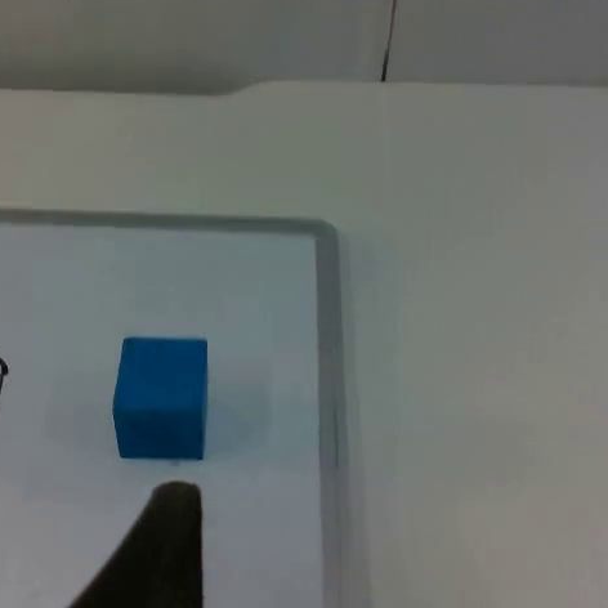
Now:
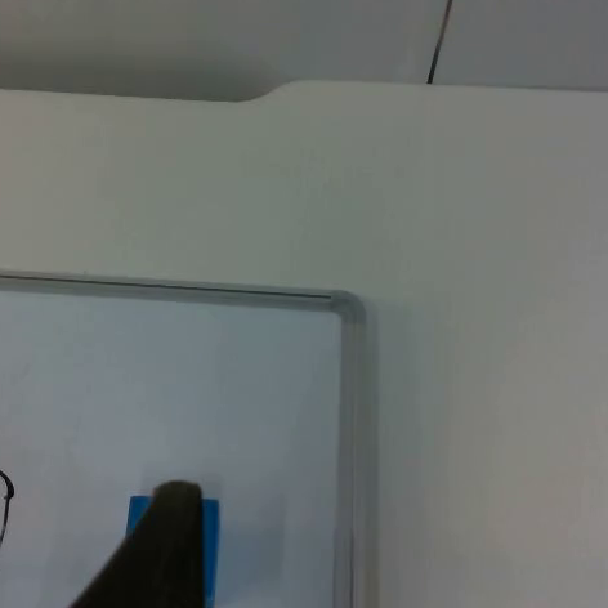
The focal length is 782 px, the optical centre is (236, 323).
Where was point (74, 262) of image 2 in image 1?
[68, 204]
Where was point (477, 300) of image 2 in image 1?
[437, 226]
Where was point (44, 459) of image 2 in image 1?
[37, 344]
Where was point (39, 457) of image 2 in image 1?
[32, 344]
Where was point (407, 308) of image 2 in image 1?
[375, 232]
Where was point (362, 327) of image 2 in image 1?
[335, 245]
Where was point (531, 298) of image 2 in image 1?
[486, 224]
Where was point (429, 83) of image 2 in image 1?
[383, 81]
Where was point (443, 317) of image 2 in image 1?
[408, 238]
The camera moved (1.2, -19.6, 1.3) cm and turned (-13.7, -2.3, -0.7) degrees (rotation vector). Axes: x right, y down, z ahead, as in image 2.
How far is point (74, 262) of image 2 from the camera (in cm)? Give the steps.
Same point in image 1: (68, 204)
Lens distortion: small
Without the rotation = (68, 204) rotated by (13.7, 2.3, 0.7) degrees = (93, 1)
Disparity in y = 1 - 262 = -261 px
Pixels from centre = 1 - 323 = -322 px
Depth = (focal length × move down - pixels from centre × move ahead) / disparity = (782 × (-19.6) - (-322) × 1.3) / (-261) = (-15327.2 - (-418.6)) / (-261) = -14908.6 / (-261) = 57.1 cm
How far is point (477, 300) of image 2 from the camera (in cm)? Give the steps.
Same point in image 1: (437, 226)
Lens distortion: small
Without the rotation = (437, 226) rotated by (13.7, 2.3, 0.7) degrees = (487, 27)
Disparity in y = 27 - 300 = -273 px
Pixels from centre = 27 - 323 = -296 px
Depth = (focal length × move down - pixels from centre × move ahead) / disparity = (782 × (-19.6) - (-296) × 1.3) / (-273) = (-15327.2 - (-384.8)) / (-273) = -14942.4 / (-273) = 54.7 cm
